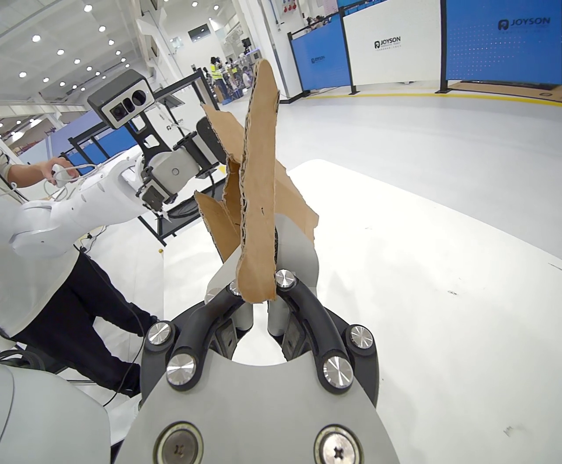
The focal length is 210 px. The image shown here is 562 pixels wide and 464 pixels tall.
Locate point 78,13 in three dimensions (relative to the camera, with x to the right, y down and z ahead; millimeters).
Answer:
(-3432, -3919, 3420)

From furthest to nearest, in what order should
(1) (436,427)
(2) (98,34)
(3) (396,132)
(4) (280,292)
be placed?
(2) (98,34) → (3) (396,132) → (1) (436,427) → (4) (280,292)

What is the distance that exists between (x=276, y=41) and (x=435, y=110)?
3.148m

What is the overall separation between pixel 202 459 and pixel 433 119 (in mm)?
2714

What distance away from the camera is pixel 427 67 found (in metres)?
2.187

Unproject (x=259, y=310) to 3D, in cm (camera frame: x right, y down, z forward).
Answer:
(-1.4, 15.1, 37.3)

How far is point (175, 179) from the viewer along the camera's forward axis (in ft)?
0.885

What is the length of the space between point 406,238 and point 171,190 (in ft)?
1.277

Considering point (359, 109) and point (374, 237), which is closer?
point (374, 237)

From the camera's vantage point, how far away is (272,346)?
0.318 metres

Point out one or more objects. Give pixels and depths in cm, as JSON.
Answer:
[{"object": "carton", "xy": [257, 185], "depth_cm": 8.5}]

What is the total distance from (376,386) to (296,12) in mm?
5118

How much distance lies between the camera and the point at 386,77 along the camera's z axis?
2.703 metres

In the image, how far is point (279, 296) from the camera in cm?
8.9

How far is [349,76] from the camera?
316.1 centimetres

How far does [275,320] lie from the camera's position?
0.098 m

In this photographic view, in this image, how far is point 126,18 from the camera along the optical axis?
4099 millimetres

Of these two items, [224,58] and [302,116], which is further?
[224,58]
